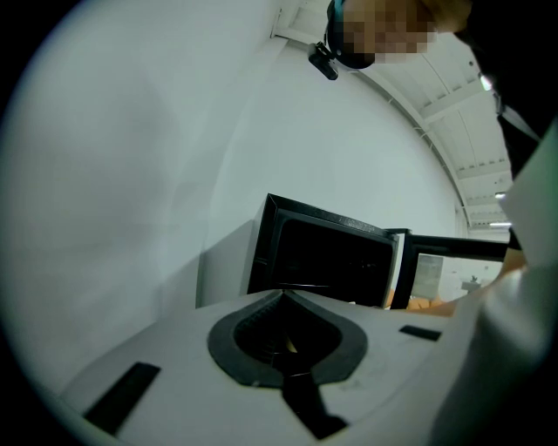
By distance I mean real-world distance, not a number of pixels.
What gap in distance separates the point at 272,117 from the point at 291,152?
234 mm

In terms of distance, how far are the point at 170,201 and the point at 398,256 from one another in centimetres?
77.4

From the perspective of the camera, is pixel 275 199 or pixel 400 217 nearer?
pixel 275 199

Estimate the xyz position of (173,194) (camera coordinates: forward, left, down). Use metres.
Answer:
(0.422, 0.413, -0.110)

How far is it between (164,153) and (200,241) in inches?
15.86

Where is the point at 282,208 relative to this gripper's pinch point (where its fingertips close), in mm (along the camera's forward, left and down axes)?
(105, 4, -77)

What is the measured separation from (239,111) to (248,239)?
617 mm

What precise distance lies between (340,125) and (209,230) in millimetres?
1018

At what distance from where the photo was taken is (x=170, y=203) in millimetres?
417

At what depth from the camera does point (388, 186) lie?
0.828 m

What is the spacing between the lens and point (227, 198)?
53.4cm

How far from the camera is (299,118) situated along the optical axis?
642mm

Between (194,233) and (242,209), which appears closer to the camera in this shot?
(194,233)

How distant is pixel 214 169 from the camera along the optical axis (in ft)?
1.546

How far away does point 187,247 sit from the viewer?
1.417 ft

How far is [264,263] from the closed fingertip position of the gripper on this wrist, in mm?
99

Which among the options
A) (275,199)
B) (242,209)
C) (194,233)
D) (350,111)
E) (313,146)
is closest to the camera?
(275,199)

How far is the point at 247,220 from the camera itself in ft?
1.828

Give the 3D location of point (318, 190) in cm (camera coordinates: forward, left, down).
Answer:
(65.5, -20.0, -17.0)

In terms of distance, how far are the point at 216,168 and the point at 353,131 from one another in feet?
3.070

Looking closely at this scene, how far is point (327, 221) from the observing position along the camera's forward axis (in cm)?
23.9

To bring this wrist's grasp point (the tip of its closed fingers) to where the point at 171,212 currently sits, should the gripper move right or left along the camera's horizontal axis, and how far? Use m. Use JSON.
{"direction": "left", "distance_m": 0.422}

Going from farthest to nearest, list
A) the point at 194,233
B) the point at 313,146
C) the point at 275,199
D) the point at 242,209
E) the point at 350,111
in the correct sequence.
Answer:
the point at 350,111 > the point at 313,146 > the point at 242,209 > the point at 194,233 > the point at 275,199

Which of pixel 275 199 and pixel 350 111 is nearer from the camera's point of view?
pixel 275 199

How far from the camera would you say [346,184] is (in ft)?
2.323

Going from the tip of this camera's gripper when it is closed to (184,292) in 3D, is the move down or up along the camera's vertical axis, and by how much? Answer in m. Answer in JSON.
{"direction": "down", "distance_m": 0.219}

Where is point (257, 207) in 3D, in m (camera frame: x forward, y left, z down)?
(0.570, 0.098, -0.067)
